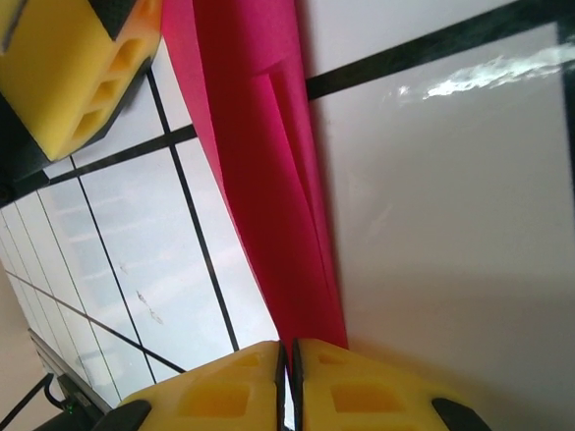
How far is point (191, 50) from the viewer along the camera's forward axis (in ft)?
0.279

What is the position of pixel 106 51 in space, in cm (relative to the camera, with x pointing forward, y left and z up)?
(8.4, 4.0, 3.6)

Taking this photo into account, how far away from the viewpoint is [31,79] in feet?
0.295

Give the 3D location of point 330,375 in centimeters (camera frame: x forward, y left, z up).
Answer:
(7.1, -0.8, -2.9)

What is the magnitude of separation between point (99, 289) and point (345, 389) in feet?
0.673

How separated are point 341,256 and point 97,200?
141 mm

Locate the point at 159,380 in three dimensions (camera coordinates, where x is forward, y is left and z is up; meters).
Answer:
(0.210, 0.070, -0.091)

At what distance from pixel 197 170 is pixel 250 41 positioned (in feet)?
0.151

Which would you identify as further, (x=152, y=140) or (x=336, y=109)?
(x=152, y=140)

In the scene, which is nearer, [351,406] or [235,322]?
[351,406]

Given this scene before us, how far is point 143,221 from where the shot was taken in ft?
0.501

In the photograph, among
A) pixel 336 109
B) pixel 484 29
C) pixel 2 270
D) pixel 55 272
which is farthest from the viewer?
pixel 2 270

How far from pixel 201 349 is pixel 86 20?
121 millimetres

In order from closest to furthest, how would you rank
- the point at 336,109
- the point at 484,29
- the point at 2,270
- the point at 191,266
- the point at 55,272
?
the point at 484,29 < the point at 336,109 < the point at 191,266 < the point at 55,272 < the point at 2,270

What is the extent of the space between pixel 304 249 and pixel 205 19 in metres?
0.052

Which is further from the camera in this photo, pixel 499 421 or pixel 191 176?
pixel 191 176

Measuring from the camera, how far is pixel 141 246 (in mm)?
163

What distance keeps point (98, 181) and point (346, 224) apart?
5.30 inches

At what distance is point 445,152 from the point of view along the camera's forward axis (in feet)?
0.202

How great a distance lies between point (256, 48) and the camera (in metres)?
0.076

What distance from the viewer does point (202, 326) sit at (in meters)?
0.147

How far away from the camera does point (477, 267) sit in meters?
0.064

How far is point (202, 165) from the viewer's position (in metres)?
0.110
